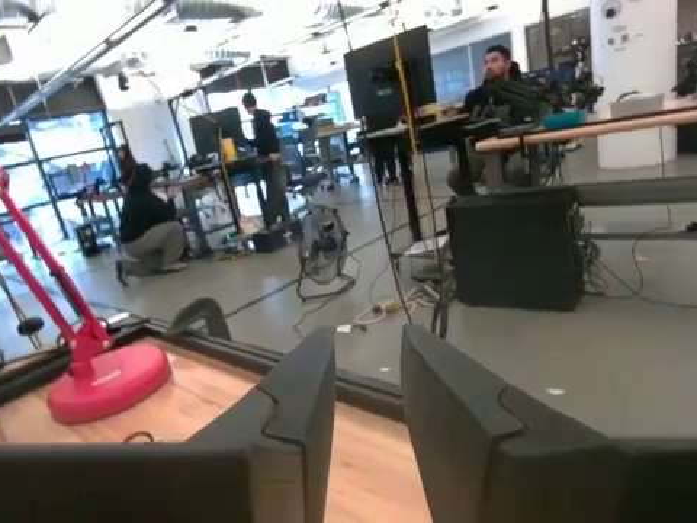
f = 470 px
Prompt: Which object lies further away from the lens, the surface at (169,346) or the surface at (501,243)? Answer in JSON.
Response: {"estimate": "surface at (501,243)"}

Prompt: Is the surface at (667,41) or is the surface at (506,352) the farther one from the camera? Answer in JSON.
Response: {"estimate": "surface at (667,41)"}

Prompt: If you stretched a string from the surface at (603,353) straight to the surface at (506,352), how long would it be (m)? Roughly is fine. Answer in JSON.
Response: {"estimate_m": 0.4}

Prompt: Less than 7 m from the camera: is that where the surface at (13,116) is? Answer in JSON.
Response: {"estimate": true}

